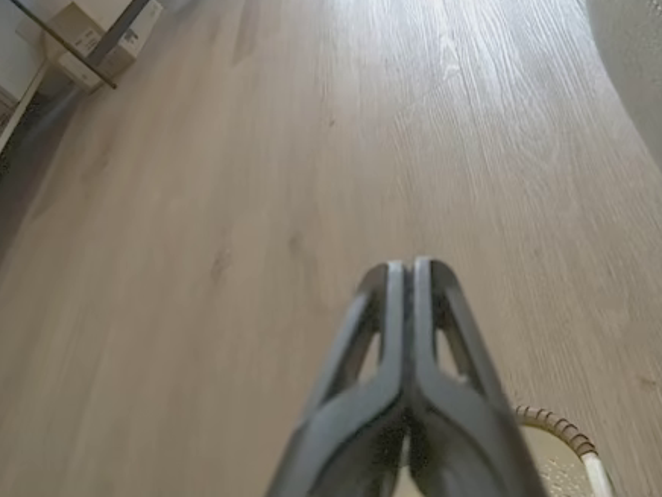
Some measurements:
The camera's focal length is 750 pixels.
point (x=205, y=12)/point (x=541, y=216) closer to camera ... point (x=541, y=216)
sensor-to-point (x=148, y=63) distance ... 2.3 meters
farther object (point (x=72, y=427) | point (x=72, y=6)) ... point (x=72, y=6)
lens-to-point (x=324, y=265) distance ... 1.0 meters
